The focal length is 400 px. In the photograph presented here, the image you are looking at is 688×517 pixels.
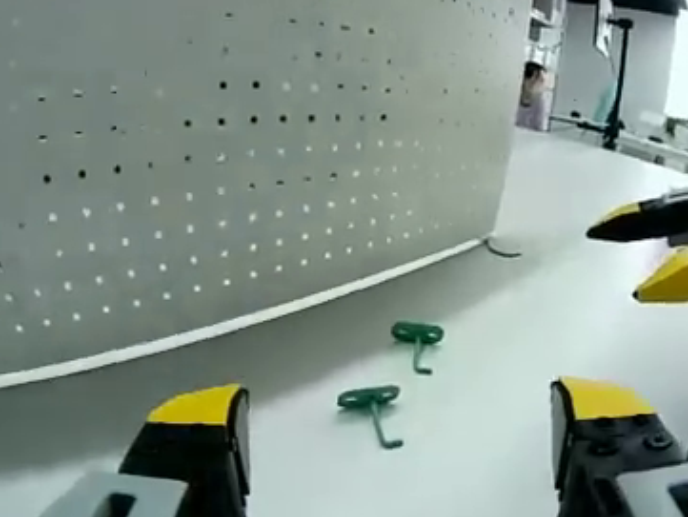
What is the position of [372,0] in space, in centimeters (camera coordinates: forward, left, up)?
(28.7, -1.9, 21.3)

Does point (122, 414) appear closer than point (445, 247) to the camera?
Yes

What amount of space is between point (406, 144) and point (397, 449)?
0.915ft

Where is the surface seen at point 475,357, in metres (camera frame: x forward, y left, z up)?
(0.334, -0.112, -0.089)

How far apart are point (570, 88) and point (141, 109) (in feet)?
17.114

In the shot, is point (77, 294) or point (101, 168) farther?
point (77, 294)

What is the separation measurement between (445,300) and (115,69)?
366 mm

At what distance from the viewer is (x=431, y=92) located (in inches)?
14.74

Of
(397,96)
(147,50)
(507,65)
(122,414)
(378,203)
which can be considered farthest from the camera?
(507,65)

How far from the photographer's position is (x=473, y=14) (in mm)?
360

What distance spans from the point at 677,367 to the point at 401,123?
381mm

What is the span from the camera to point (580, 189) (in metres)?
0.865

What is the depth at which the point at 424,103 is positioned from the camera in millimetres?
374

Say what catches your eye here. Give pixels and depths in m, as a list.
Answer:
- pegboard (162, 98): 0.234 m

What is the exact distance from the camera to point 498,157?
49.5 centimetres

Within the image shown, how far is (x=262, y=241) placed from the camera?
1.089ft

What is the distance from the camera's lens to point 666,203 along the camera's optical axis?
0.754 ft

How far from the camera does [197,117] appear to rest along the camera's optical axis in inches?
10.02
